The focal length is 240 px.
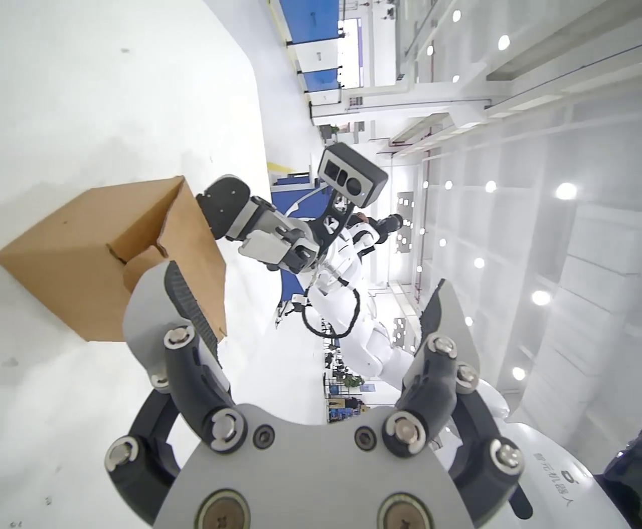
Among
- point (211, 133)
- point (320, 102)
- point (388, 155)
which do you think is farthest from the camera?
point (388, 155)

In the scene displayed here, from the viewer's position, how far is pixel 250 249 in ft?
0.598

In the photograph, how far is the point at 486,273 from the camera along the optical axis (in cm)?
459.9

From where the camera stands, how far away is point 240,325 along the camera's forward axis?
0.437 meters

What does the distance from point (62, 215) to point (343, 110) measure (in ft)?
20.291

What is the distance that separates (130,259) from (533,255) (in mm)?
5025

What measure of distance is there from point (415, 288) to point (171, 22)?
284.55 inches

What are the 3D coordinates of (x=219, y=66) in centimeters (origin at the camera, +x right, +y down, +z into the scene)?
(-15.4, -33.9, 37.8)

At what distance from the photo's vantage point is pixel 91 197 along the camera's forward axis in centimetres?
15.4

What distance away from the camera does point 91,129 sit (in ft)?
0.557

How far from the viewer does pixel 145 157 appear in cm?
22.6

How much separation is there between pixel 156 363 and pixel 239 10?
11.876 ft

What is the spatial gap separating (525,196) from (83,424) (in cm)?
511.5

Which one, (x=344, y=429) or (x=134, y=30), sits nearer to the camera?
(x=344, y=429)

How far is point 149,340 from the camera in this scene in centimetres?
7.7

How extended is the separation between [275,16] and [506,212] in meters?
4.963

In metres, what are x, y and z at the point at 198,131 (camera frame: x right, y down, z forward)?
(-0.156, -0.191, 0.320)

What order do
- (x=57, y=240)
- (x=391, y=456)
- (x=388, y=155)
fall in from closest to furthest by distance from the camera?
1. (x=391, y=456)
2. (x=57, y=240)
3. (x=388, y=155)

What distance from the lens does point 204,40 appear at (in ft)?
1.084

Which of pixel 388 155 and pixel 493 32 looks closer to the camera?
pixel 493 32

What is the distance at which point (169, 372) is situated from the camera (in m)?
0.067

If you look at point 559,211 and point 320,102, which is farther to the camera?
point 320,102

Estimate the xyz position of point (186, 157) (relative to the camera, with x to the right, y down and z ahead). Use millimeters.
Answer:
(-156, -141, 292)
